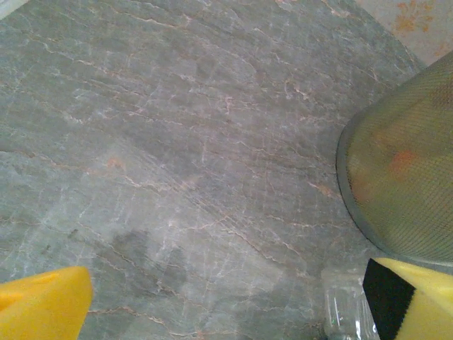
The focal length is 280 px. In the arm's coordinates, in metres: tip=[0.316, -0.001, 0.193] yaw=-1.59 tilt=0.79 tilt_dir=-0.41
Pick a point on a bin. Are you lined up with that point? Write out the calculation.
Bin: at (404, 163)
Spot straight below the gripper: (159, 256)
Gap right in the picture ≈ 0.217 m
Gap up in the picture ≈ 0.085 m
Picture right, in the arm's axes = (cos(yaw), sin(yaw)) = (cos(-1.59), sin(-1.59)) = (-0.019, -1.000)
Picture up, in the arm's axes = (-sin(yaw), cos(yaw)) = (1.000, -0.019)
Move = gap right · picture right + gap up · picture up = 0.217 · (-0.019, -1.000) + 0.085 · (1.000, -0.019) = (0.081, -0.219) m
Goal = tip + move = (0.316, -0.001) + (0.081, -0.219) = (0.397, -0.220) m
Length of the move = √(0.081² + (-0.219)²) = 0.233 m
Lined up (within 0.02 m)? 0.233 ≥ 0.02, so no
